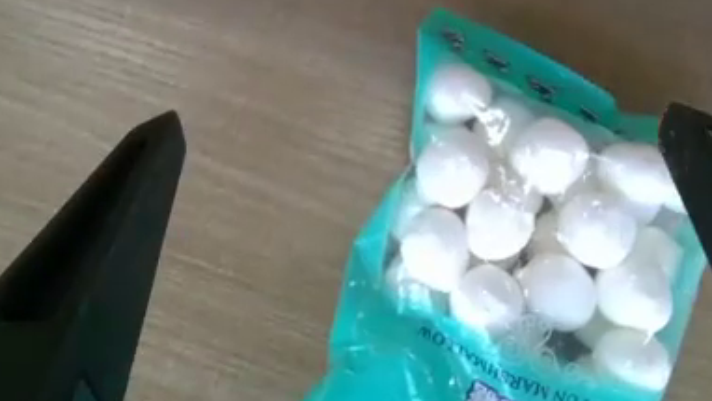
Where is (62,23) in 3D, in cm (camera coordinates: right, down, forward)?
(-13.1, -7.9, 26.9)

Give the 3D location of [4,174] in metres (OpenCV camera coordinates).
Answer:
(-0.151, -0.011, 0.263)

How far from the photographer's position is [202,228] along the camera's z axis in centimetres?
26.3

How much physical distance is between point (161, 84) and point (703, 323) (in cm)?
26.2

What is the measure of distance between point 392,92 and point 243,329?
0.12 m

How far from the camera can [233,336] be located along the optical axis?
10.23 inches

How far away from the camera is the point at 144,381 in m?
0.26

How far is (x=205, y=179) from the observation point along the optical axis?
0.868 ft

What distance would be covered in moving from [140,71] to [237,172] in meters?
0.06

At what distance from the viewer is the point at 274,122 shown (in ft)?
0.87

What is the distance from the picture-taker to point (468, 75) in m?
0.23

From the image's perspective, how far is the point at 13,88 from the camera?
0.872 ft

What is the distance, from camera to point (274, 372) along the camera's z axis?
258mm

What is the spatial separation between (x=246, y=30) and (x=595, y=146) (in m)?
0.16

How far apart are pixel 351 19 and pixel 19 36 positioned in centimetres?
14.8

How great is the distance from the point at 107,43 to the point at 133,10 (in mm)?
19

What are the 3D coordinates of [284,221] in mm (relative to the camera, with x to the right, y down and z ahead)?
(-31, 9, 264)

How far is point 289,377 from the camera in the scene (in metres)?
0.26
